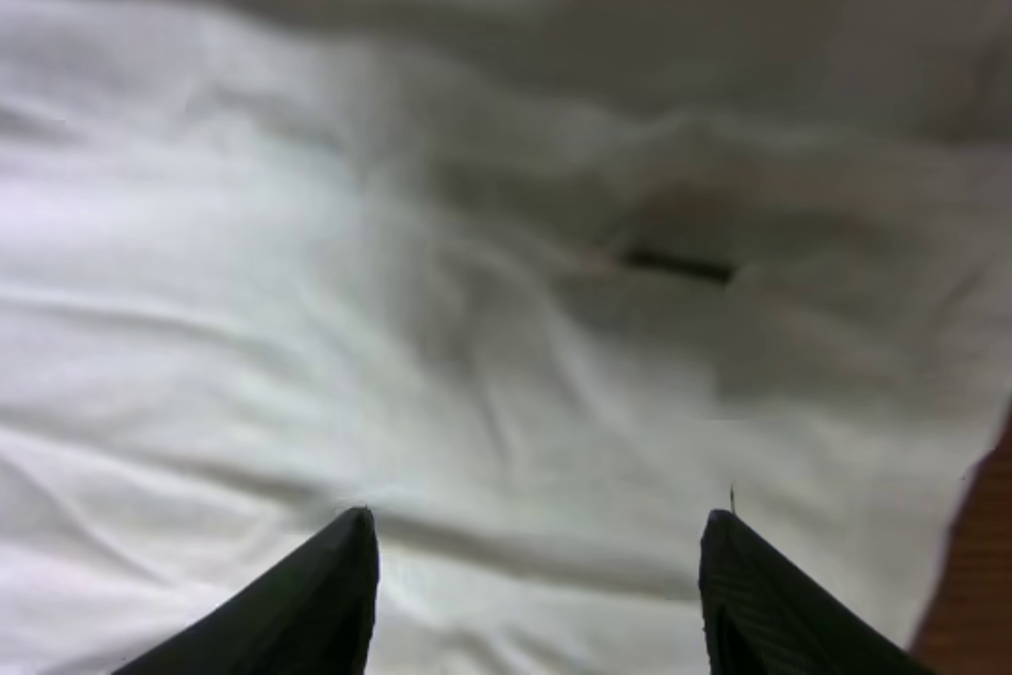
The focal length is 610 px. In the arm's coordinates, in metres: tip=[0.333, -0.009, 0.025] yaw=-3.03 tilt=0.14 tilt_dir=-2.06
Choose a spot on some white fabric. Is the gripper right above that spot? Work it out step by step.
White fabric: pixel (297, 317)
Spot straight below the gripper: (526, 442)
Error right in the image ≈ -0.045 m
Error up in the image ≈ 0.028 m
Image right, in the arm's axes = (cos(yaw), sin(yaw)) = (cos(-3.03), sin(-3.03)) = (-0.994, -0.111)
Image up, in the arm's axes = (-sin(yaw), cos(yaw)) = (0.111, -0.994)
Move = error right * image right + error up * image up = -0.045 * (-0.994, -0.111) + 0.028 * (0.111, -0.994) = (0.048, -0.023) m
Goal = tip + move = (0.333, -0.009) + (0.048, -0.023) = (0.381, -0.032) m
Length of the move = sqrt(0.048^2 + (-0.023)^2) = 0.053 m
Lined up (within 0.02 m)? 0.053 >= 0.02, so no
